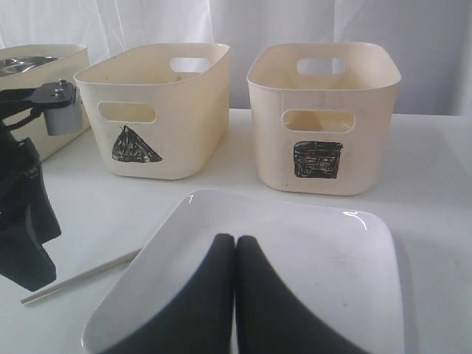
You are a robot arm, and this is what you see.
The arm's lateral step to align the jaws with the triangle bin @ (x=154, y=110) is ten centimetres to the left.
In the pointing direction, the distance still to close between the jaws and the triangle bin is thirty-five centimetres.
